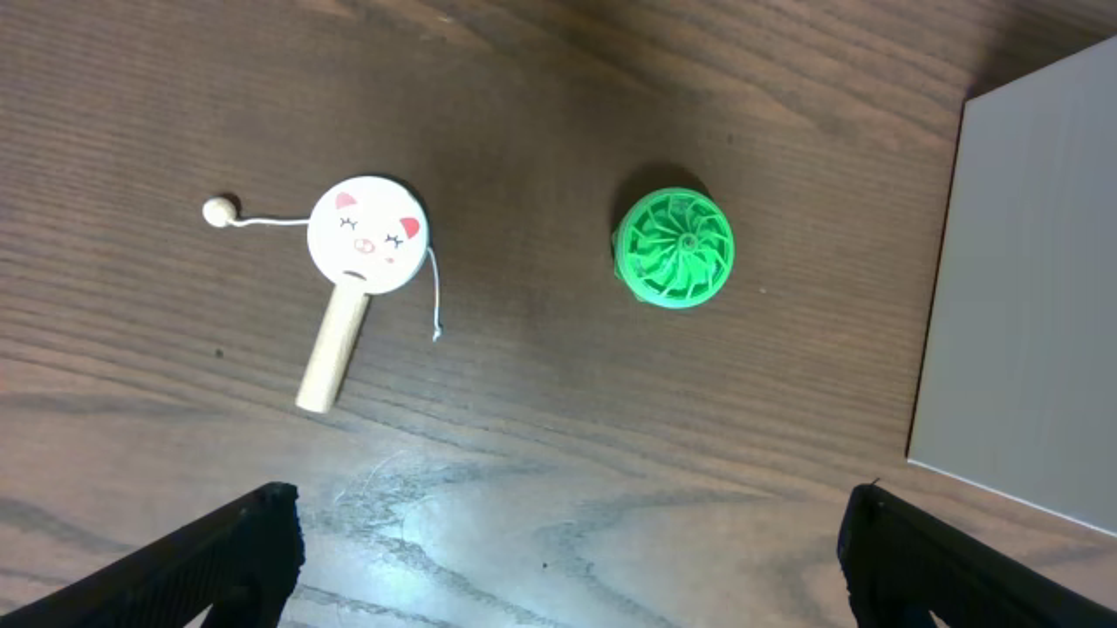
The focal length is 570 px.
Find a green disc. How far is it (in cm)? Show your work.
Location: (672, 238)
Edge pixels: (633, 208), (717, 291)
Apparent span = √((717 - 633)² + (291 - 208)²) = 118 px
Real span ≈ 5.1 cm
Distance = focal length × real span / apparent span = 570 × 5.1 / 118 = 24.6 cm
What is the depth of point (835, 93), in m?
0.278
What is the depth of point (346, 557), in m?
0.251
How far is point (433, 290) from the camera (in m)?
0.254
